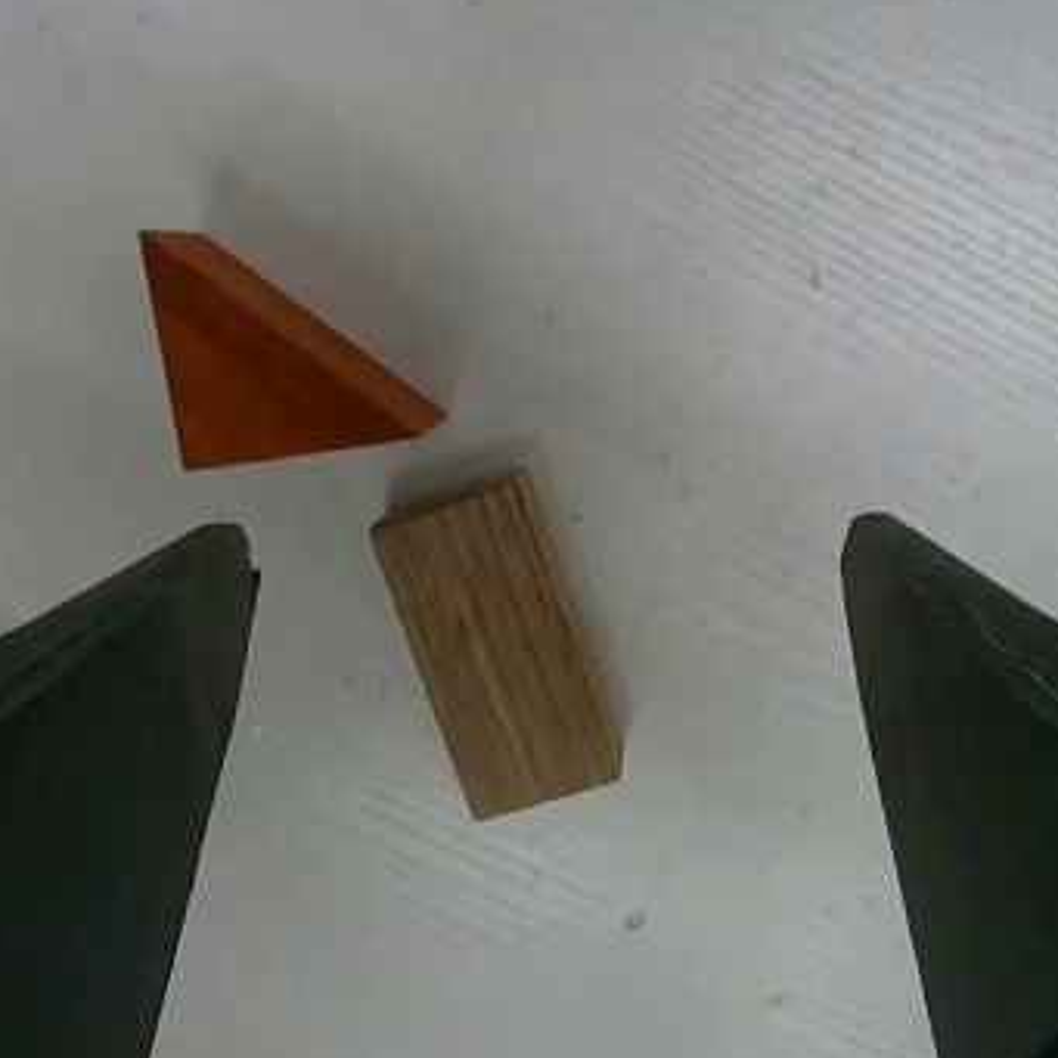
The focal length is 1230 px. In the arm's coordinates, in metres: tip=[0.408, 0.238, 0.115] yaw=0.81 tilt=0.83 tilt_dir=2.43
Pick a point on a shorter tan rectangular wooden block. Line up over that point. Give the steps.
Shorter tan rectangular wooden block: at (470, 563)
Where the gripper would land: (587, 471)
Gap right in the image: about -0.021 m
Gap up in the image: about -0.016 m
Image right, in the arm's axes = (cos(yaw), sin(yaw)) = (cos(0.81), sin(0.81)) = (0.689, 0.724)
Image up, in the arm's axes = (-sin(yaw), cos(yaw)) = (-0.724, 0.689)
Move = gap right * image right + gap up * image up = -0.021 * (0.689, 0.724) + (-0.016) * (-0.724, 0.689) = (-0.003, -0.026) m
New position = tip + move = (0.408, 0.238) + (-0.003, -0.026) = (0.405, 0.212) m
Length of the move = sqrt((-0.003)^2 + (-0.026)^2) = 0.026 m
Lined up before the move (within 0.02 m)? 0.026 >= 0.02, so no
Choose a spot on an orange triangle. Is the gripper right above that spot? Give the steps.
Orange triangle: at (268, 386)
Where the gripper would land: (587, 471)
Gap right in the image: about -0.051 m
Gap up in the image: about 0.018 m
Image right, in the arm's axes = (cos(yaw), sin(yaw)) = (cos(0.81), sin(0.81)) = (0.689, 0.724)
Image up, in the arm's axes = (-sin(yaw), cos(yaw)) = (-0.724, 0.689)
Move = gap right * image right + gap up * image up = -0.051 * (0.689, 0.724) + 0.018 * (-0.724, 0.689) = (-0.048, -0.025) m
New position = tip + move = (0.408, 0.238) + (-0.048, -0.025) = (0.360, 0.213) m
Length of the move = sqrt((-0.048)^2 + (-0.025)^2) = 0.054 m
Lined up (within 0.02 m)? 0.054 >= 0.02, so no
